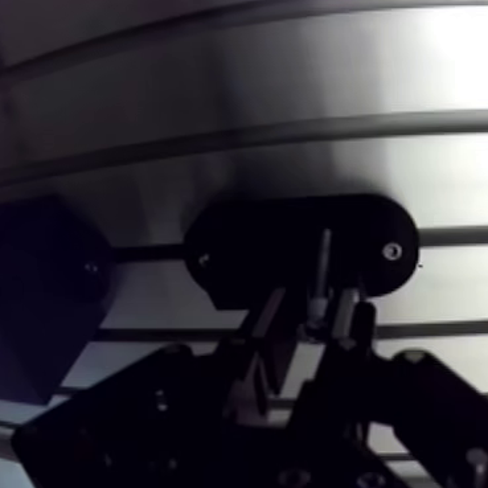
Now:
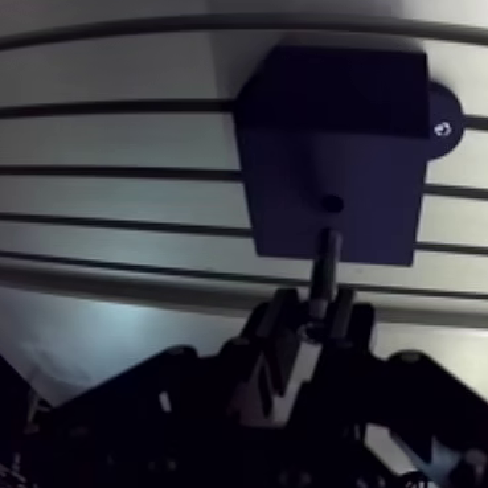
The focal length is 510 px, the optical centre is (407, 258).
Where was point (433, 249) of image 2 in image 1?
hidden
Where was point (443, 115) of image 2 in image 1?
[85, 252]
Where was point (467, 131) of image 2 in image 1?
[125, 266]
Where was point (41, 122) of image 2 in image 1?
out of view
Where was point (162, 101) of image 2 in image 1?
out of view
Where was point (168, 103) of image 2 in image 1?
out of view
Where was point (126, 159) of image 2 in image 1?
out of view
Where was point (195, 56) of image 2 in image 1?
out of view
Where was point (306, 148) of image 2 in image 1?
out of view
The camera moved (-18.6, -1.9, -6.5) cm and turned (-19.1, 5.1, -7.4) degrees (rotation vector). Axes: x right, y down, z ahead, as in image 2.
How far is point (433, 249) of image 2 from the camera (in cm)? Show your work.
In image 1: hidden, so can't triangulate
Depth ≈ 33.8 cm
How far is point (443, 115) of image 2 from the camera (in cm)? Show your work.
In image 1: (85, 252)
Lens distortion: too large to triangulate
Depth ≈ 24.5 cm
